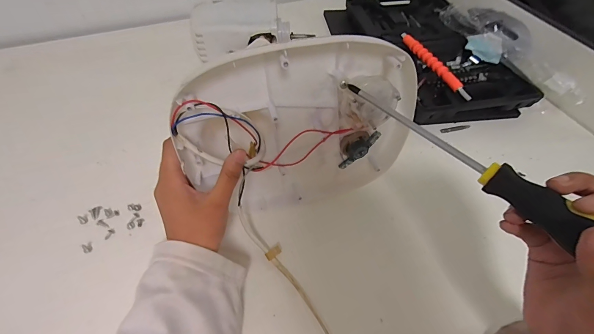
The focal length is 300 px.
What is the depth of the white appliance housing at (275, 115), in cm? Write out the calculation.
Endpoints: (172, 142), (416, 96)
True size ≈ 25.0 cm
Size in the image = sqrt((416 - 172)^2 + (142 - 96)^2) = 248 px
Distance = focal length * true size / size in the image = 300 * 25.0 / 248 = 30.2 cm
